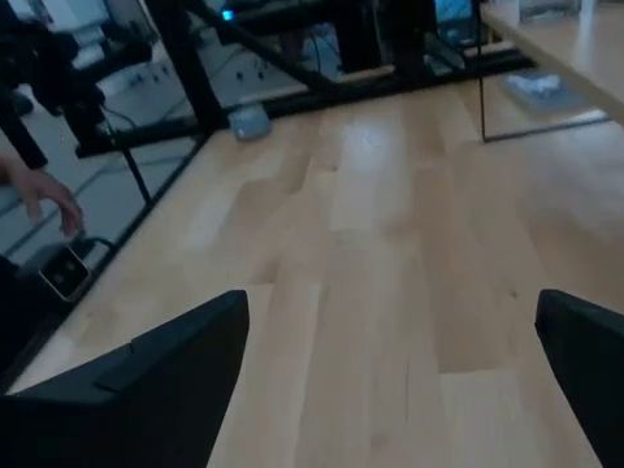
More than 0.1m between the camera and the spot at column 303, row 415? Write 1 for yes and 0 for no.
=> 1
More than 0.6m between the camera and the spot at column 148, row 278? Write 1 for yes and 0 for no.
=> 0
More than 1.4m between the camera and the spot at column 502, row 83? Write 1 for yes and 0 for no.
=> 0
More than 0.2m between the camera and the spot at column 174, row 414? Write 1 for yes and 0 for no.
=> 0
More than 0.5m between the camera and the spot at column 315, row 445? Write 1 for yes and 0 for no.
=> 0
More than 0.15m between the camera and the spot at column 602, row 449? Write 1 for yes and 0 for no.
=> 0
